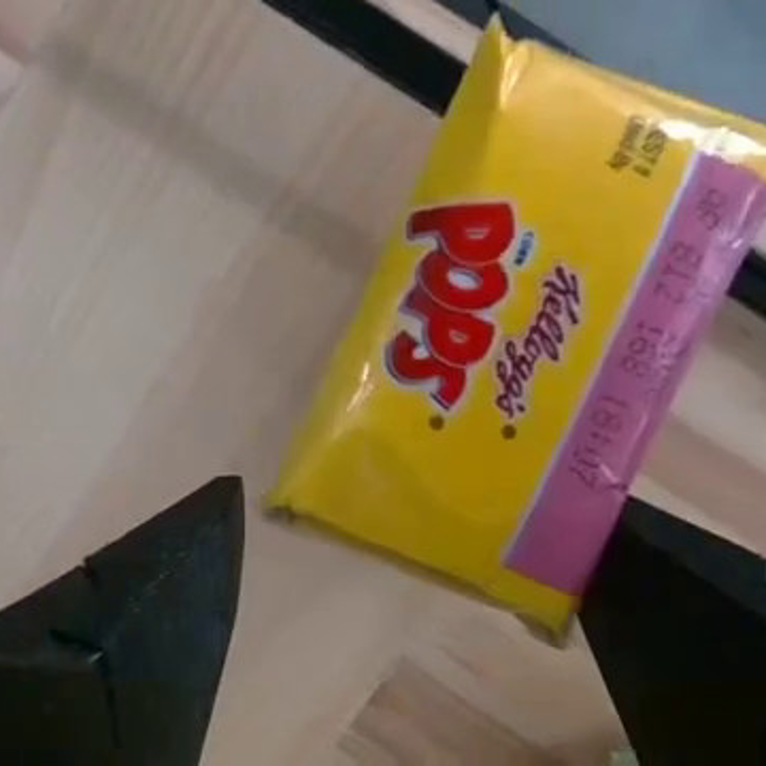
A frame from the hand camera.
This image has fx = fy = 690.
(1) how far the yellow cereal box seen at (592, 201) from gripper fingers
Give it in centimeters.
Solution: Approx. 5.3cm
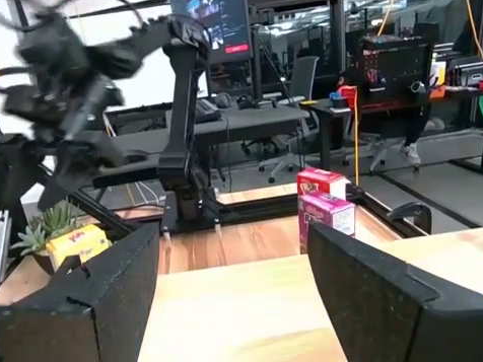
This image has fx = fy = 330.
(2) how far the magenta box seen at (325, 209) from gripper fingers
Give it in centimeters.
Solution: Approx. 37.5cm
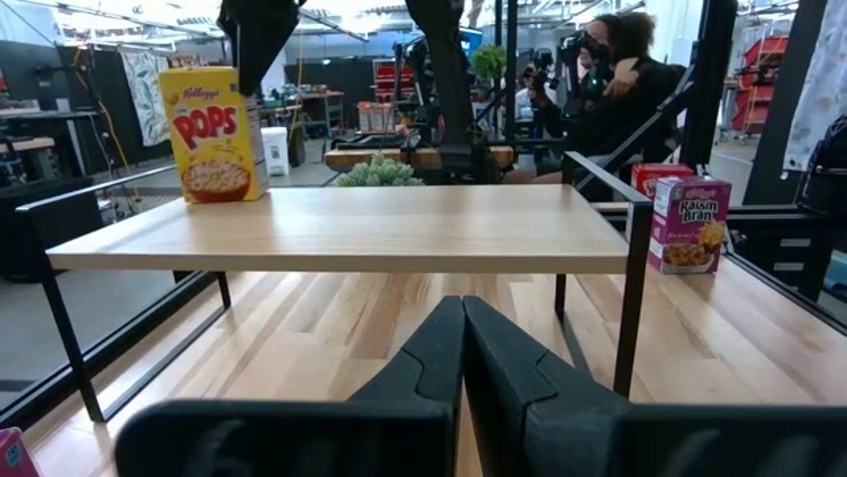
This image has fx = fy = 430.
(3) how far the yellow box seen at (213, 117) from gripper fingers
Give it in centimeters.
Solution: Approx. 34.0cm
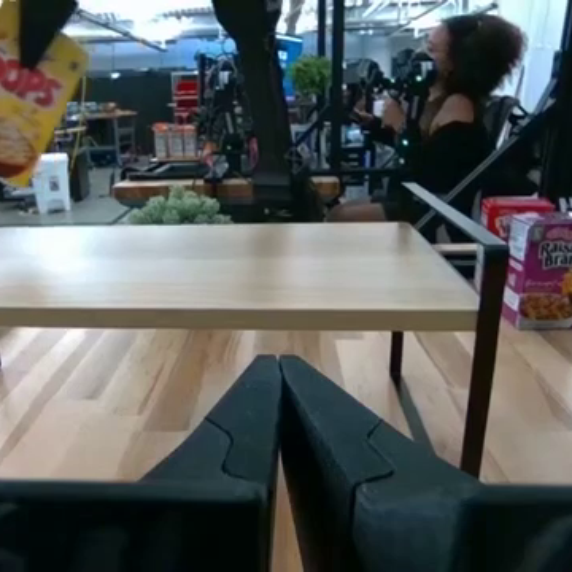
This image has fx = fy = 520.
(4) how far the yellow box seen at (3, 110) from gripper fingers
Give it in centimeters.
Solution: Approx. 37.1cm
